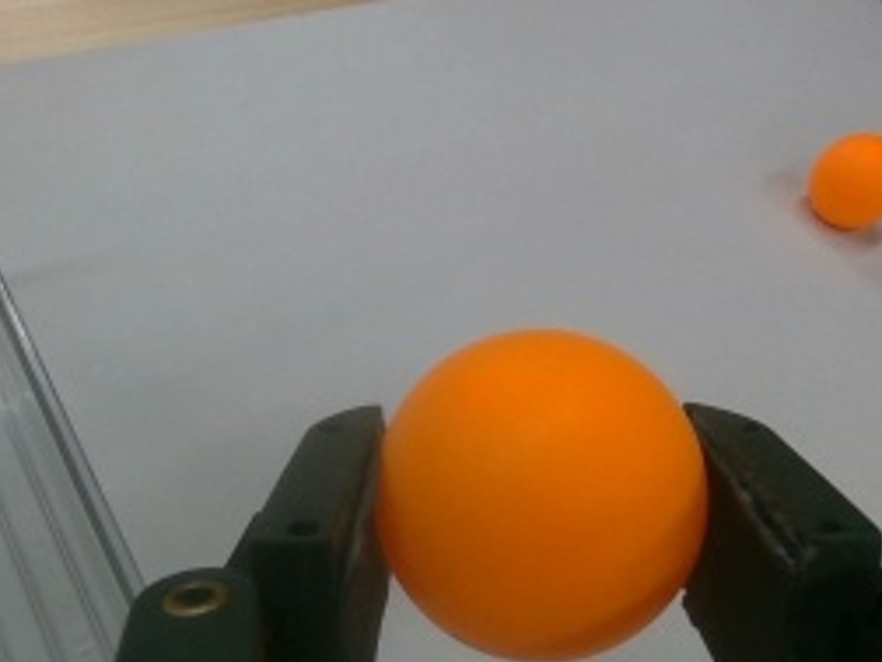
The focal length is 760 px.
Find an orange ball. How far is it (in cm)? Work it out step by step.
Pixel: (862, 169)
Endpoints: (859, 134), (859, 229)
Size in pixels = 229 - 134 = 95 px
True size ≈ 3.9 cm
Depth = focal length · true size / size in pixels = 760 · 3.9 / 95 = 31.2 cm
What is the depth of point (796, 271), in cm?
32.0
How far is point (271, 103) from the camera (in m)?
0.322
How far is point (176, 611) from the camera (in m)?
0.067
